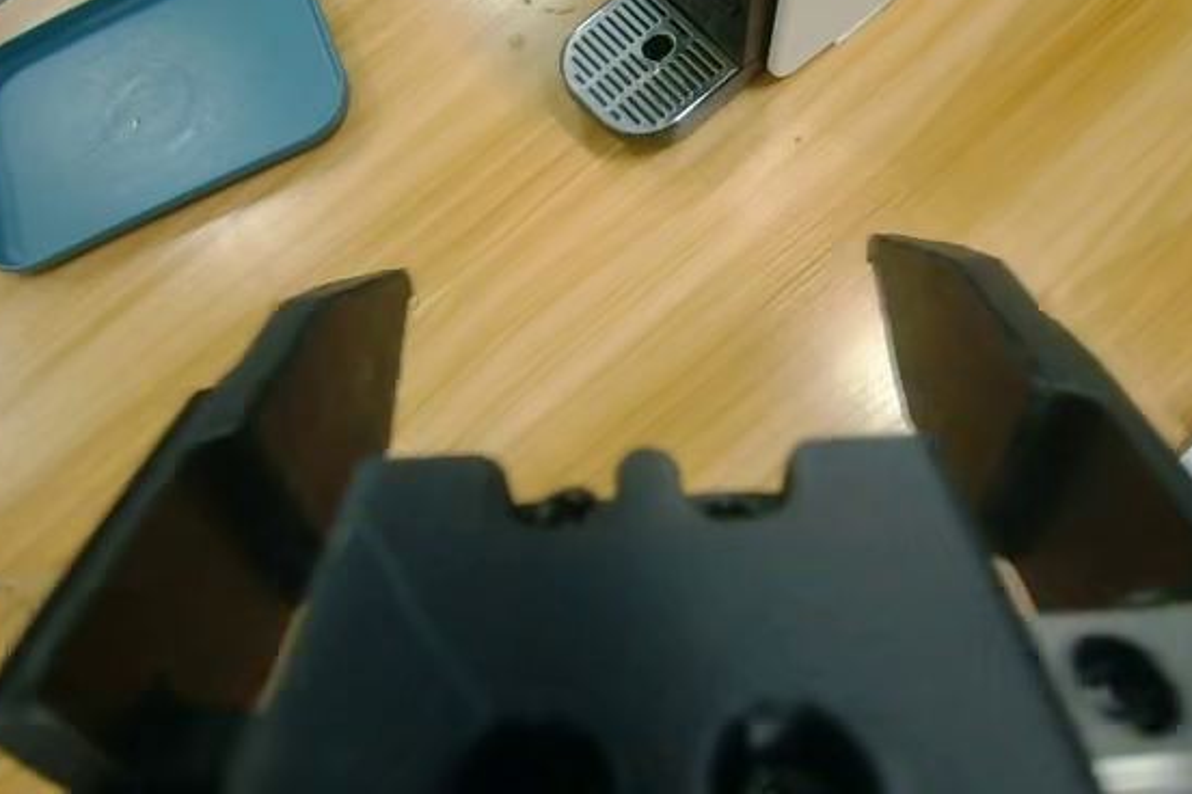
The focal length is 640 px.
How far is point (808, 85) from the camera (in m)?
0.367
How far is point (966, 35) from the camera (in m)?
0.367
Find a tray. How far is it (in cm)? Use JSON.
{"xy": [184, 80], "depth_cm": 39.9}
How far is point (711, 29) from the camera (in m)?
0.344
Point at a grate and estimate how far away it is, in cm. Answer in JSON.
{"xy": [640, 65], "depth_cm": 35.2}
